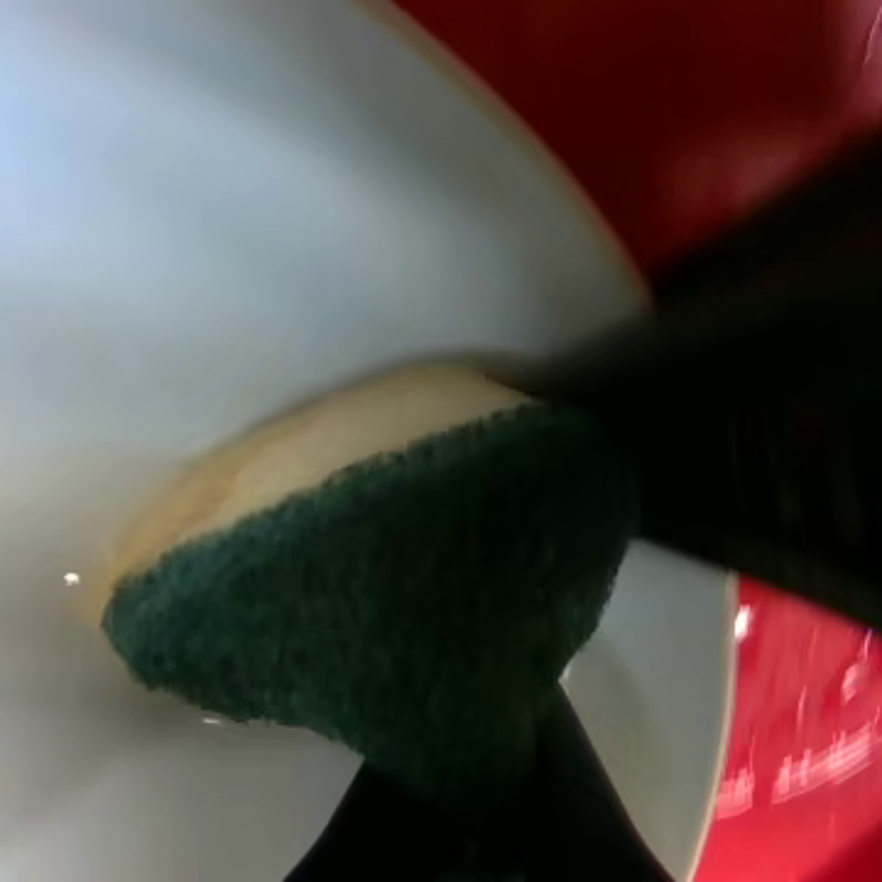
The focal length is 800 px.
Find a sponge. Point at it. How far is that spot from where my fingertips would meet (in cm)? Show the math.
Where the fingertips would meet: at (480, 724), depth: about 9.5 cm
Sponge: at (356, 586), depth: about 7.1 cm
Ahead = object depth - fingertip depth = 7.1 - 9.5 = -2.4 cm
Right of the fingertips: about -1.1 cm
Down from the fingertips: about -2.1 cm
Distance = sqrt(ahead^2 + right^2 + down^2) = sqrt((-2.4)^2 + (-1.1)^2 + (-2.1)^2) = 3.4 cm
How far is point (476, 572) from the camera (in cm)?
7.2
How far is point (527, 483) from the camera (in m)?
0.07
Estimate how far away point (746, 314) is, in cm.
6.4
